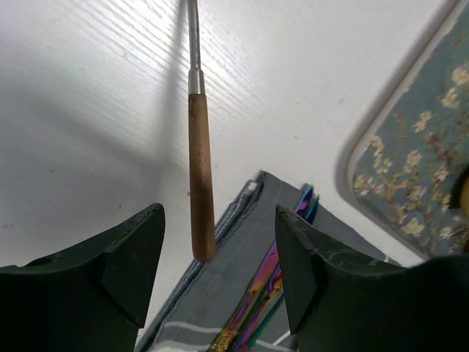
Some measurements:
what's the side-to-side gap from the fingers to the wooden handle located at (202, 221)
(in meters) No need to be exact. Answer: 0.01 m to the left
